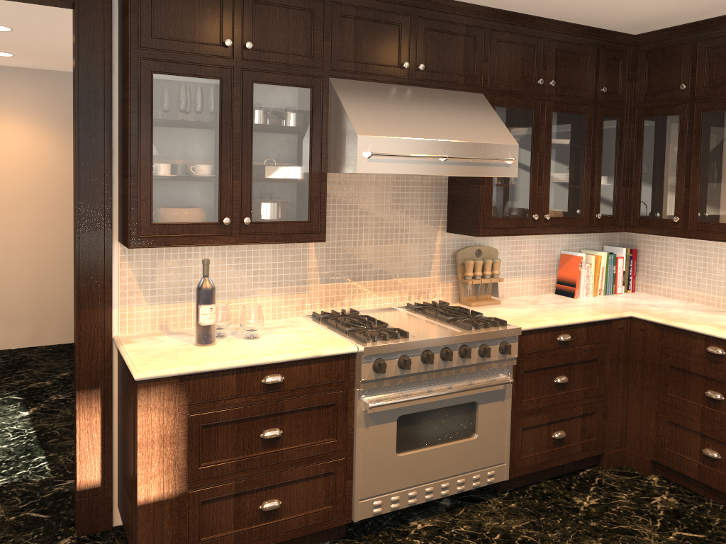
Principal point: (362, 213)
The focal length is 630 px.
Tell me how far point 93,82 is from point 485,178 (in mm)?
2032

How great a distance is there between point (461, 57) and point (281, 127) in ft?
3.63

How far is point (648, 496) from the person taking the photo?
10.9 ft

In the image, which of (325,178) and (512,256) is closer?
(325,178)

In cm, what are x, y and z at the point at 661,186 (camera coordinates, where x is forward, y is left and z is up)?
(382, -182, 16)

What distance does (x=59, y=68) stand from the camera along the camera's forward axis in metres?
5.71

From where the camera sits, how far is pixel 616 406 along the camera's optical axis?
11.9 ft

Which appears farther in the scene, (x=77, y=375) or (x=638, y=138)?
(x=638, y=138)

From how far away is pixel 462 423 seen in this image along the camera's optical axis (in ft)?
10.2

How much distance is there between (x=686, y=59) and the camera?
367 centimetres

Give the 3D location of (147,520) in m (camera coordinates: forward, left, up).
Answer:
(2.38, 0.82, -1.17)

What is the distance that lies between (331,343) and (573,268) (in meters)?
1.96

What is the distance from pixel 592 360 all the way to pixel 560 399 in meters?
0.31

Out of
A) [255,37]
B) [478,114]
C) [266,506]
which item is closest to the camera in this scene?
[266,506]

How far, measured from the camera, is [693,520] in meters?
3.09

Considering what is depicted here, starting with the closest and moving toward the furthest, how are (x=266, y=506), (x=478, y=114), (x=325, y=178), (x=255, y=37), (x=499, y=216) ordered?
(x=266, y=506) < (x=255, y=37) < (x=325, y=178) < (x=478, y=114) < (x=499, y=216)

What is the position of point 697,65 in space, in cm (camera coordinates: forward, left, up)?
(361, -193, 85)

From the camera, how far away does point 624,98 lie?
396 cm

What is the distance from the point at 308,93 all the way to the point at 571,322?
1.87 meters

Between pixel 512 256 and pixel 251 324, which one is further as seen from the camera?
pixel 512 256

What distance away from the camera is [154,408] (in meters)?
2.38

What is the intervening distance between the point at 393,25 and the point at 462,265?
145 cm

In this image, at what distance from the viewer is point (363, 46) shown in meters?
3.07
